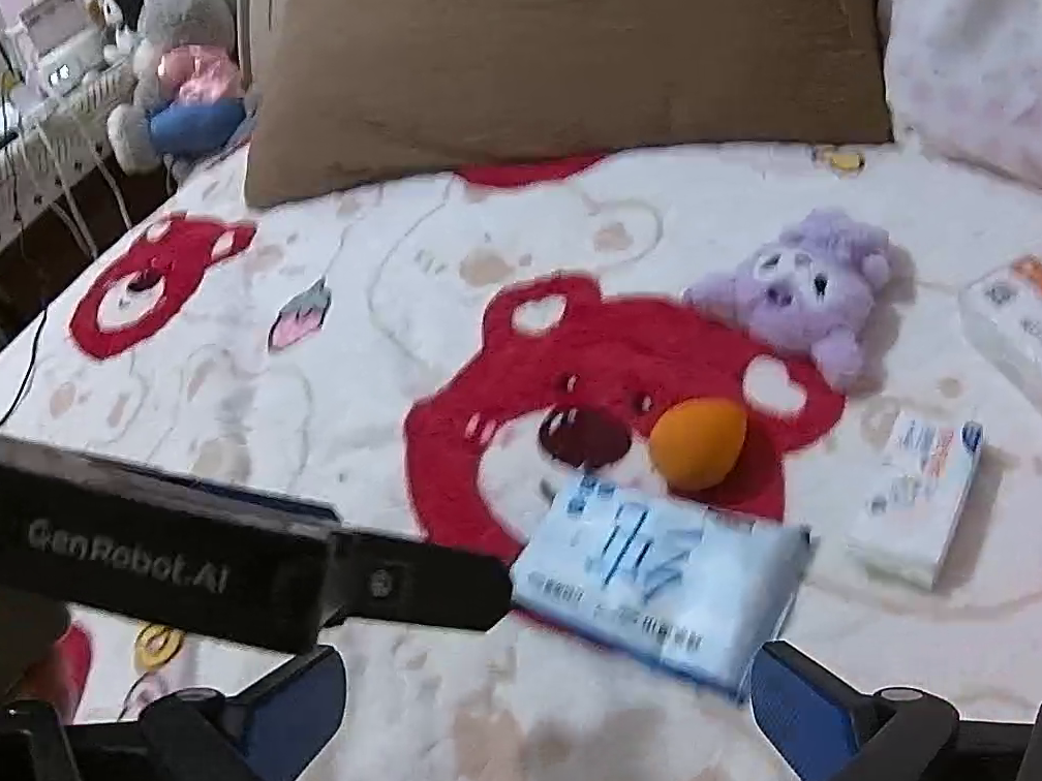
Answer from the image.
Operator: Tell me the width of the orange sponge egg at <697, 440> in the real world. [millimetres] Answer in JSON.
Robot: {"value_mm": 44}
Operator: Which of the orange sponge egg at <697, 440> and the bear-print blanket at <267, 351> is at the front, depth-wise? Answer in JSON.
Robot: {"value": "orange sponge egg"}
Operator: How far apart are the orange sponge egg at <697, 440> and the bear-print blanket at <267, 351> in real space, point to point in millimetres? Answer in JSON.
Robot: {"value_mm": 362}
